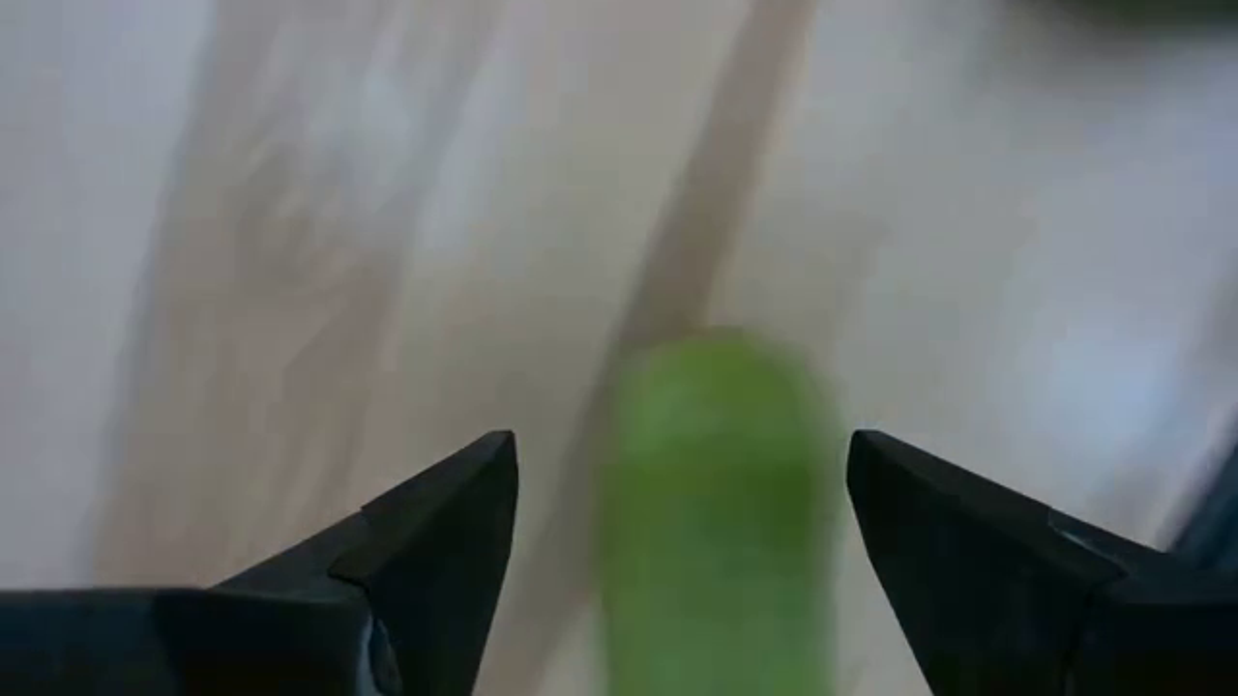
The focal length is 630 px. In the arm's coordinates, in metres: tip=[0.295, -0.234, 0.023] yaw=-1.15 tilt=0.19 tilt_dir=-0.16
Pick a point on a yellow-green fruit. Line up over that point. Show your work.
Yellow-green fruit: at (716, 501)
Where the gripper would land: (659, 419)
Offset right in the picture ≈ 0.013 m
Offset up in the picture ≈ -0.019 m
Picture right, in the arm's axes = (cos(yaw), sin(yaw)) = (cos(-1.15), sin(-1.15)) = (0.408, -0.913)
Picture up, in the arm's axes = (-sin(yaw), cos(yaw)) = (0.913, 0.408)
Move = offset right × picture right + offset up × picture up = 0.013 × (0.408, -0.913) + (-0.019) × (0.913, 0.408) = (-0.012, -0.020) m
Target = tip + move = (0.295, -0.234) + (-0.012, -0.020) = (0.283, -0.254) m
Length of the move = √((-0.012)² + (-0.020)²) = 0.023 m
Lined up to begin with (within 0.02 m)? 0.023 ≥ 0.02, so no
